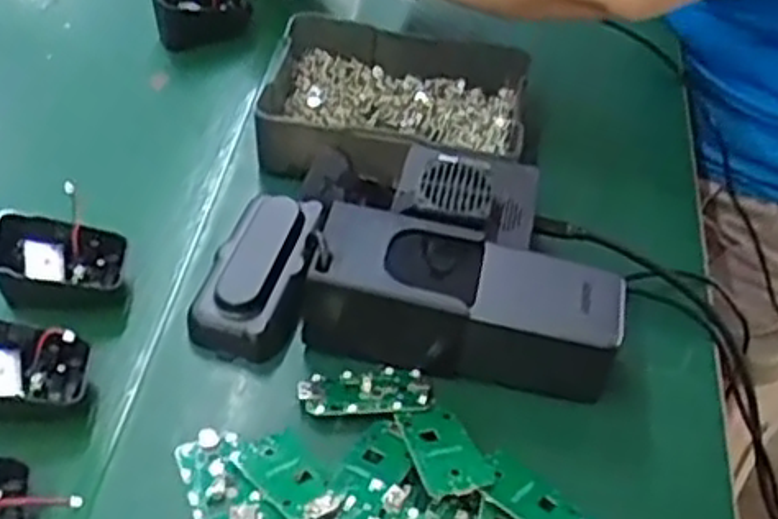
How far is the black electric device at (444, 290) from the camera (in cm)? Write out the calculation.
Edges: (309, 270), (624, 338)
Actual size ≈ 16.4 cm
Size in pixels = √((624 − 309)² + (338 − 270)²) = 322 px
Focal length ≈ 930 px
Depth = focal length × actual size / size in pixels = 930 × 16.4 / 322 = 47.4 cm
